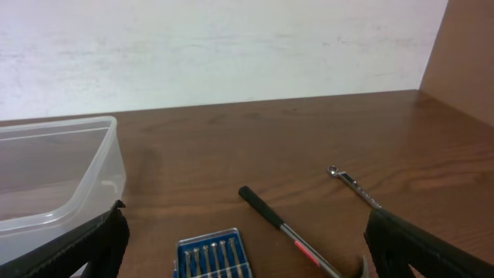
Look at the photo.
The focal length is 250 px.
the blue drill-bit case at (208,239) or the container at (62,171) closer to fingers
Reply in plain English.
Comparing distances from the fingertips to the blue drill-bit case and to the container at (62,171), the shorter one belongs to the blue drill-bit case.
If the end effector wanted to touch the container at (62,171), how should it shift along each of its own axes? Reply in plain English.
Measured from the fingertips in gripper coordinates, the container at (62,171) lies 10.4 inches left, 4.7 inches down and 9.1 inches forward.
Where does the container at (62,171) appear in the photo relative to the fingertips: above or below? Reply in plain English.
In the photo, the container at (62,171) is above the fingertips.
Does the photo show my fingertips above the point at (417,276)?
Yes.
